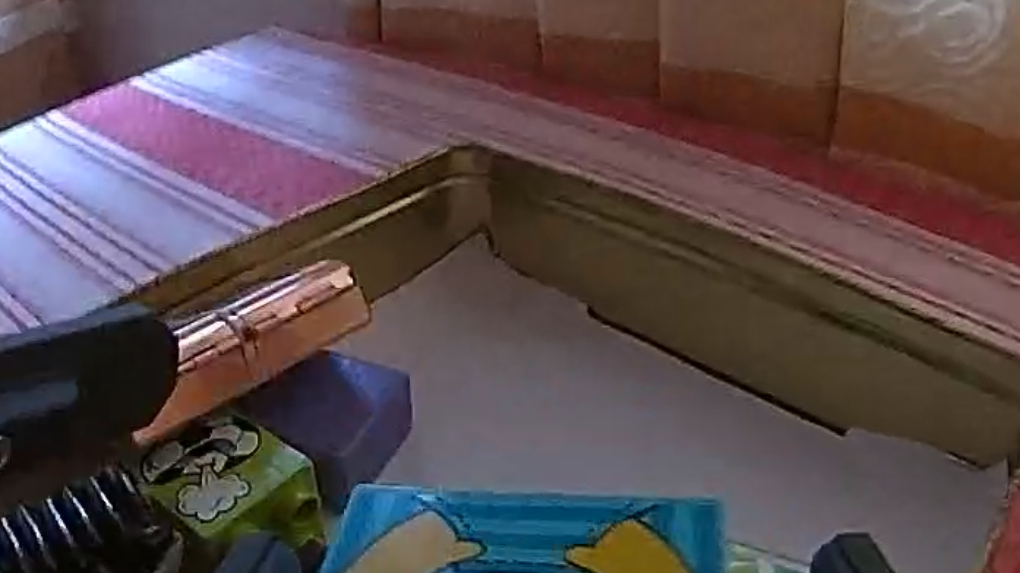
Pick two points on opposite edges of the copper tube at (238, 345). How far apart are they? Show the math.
Real span ≈ 2.1 cm
Endpoints: (217, 306), (261, 385)
Span in pixels = √((261 - 217)² + (385 - 306)²) = 90 px
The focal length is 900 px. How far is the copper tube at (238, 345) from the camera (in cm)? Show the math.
Depth = focal length × real span / span in pixels = 900 × 2.1 / 90 = 21.0 cm
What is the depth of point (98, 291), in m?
0.30
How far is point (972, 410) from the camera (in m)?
0.21
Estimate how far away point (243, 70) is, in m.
0.51
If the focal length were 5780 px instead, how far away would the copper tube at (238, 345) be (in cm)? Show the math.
Depth = focal length × real span / span in pixels = 5780 × 2.1 / 90 = 134.9 cm
